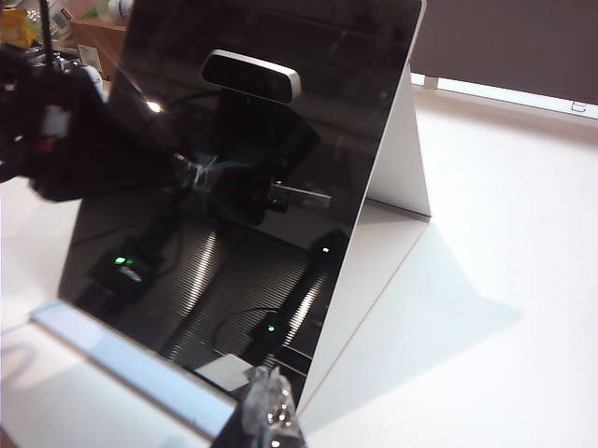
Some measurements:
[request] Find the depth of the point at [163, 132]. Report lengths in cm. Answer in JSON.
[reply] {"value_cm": 24.9}
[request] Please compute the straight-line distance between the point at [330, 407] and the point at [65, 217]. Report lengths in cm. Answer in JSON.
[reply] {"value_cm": 30.1}
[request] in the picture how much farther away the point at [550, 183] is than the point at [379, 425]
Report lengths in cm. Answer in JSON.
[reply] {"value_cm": 22.2}
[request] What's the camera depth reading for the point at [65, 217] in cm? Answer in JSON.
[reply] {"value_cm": 39.3}
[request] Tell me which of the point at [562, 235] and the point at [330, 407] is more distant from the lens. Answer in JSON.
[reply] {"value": "point at [562, 235]"}
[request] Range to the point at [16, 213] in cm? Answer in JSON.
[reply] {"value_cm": 39.9}
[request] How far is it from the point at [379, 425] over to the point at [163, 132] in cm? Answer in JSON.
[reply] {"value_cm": 20.4}
